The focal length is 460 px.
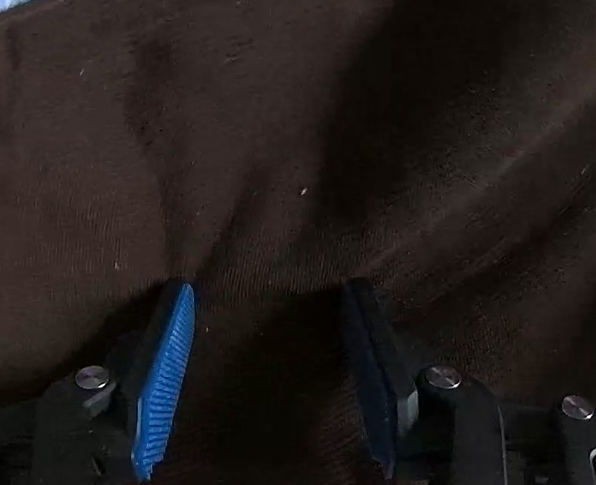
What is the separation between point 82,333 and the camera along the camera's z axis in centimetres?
9.8

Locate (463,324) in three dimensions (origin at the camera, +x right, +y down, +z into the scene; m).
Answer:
(0.042, 0.022, 0.111)

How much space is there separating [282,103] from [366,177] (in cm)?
2.7

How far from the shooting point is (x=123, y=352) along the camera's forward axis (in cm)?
8.2

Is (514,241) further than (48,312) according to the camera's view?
Yes

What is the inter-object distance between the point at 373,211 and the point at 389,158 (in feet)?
0.04

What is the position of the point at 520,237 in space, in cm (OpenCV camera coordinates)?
(6.1, 0.0, 11.6)

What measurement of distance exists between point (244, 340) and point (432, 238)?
5.2cm

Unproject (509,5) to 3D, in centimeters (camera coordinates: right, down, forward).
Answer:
(5.6, -5.9, 9.9)

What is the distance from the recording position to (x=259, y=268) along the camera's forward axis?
10.8 cm

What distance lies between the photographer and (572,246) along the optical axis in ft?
0.38

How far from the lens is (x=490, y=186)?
11.2 centimetres

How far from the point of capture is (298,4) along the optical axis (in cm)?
10.4

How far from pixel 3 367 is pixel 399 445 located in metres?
0.09

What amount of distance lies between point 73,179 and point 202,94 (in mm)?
37

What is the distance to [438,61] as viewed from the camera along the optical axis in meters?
0.10

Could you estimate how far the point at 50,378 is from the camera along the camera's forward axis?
9.5 cm

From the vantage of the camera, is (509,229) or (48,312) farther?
(509,229)

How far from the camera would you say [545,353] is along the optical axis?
111 millimetres

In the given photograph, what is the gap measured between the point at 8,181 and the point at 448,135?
108 millimetres
